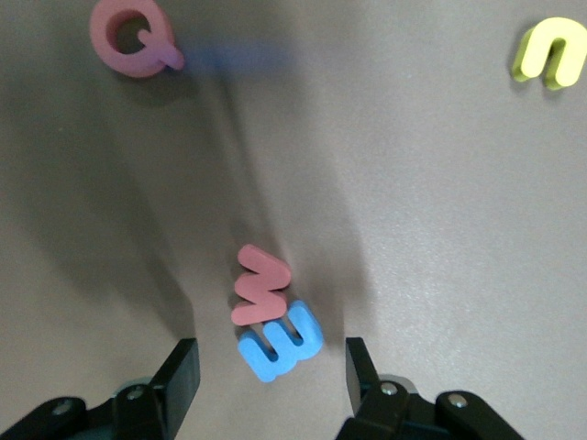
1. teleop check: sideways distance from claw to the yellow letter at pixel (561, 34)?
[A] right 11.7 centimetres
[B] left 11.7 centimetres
[A]
